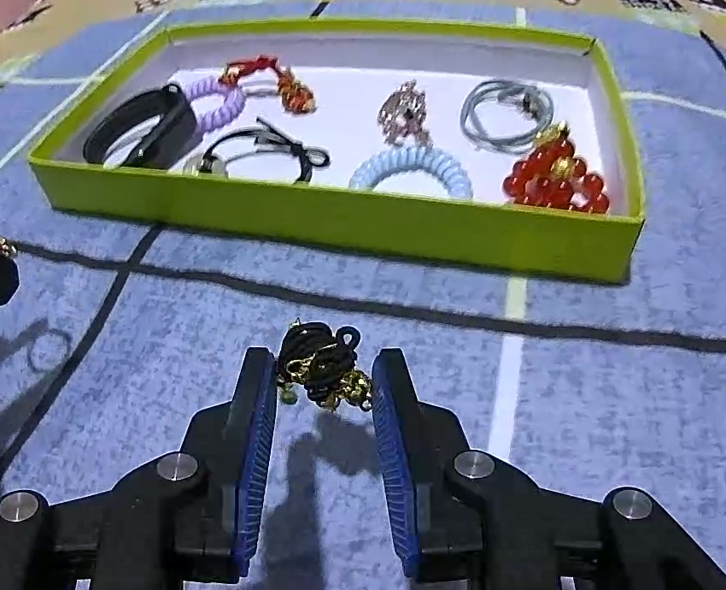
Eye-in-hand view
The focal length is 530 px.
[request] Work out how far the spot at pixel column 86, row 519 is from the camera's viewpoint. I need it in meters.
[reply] The depth is 0.067 meters.
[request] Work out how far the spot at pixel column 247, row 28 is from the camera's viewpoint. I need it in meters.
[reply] The depth is 0.293 meters.
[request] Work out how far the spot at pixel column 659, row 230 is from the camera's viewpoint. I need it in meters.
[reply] The depth is 0.197 meters.
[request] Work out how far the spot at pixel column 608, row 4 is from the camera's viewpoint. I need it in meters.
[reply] The depth is 0.513 meters.
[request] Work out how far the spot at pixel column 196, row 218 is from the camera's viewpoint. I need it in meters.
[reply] The depth is 0.213 meters.
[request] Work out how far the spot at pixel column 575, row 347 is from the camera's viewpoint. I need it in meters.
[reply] The depth is 0.168 meters.
